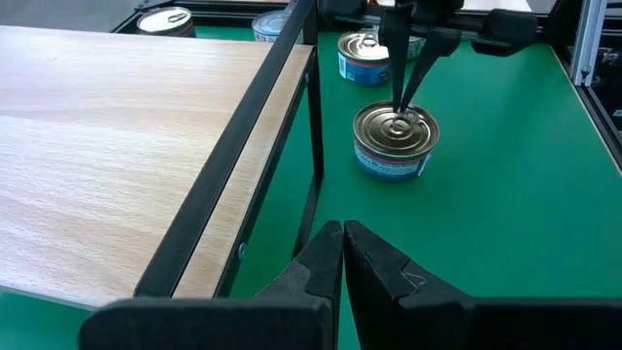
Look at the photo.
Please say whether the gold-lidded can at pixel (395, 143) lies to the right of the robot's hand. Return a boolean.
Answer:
True
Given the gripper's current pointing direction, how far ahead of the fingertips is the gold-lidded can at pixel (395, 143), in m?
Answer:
0.210
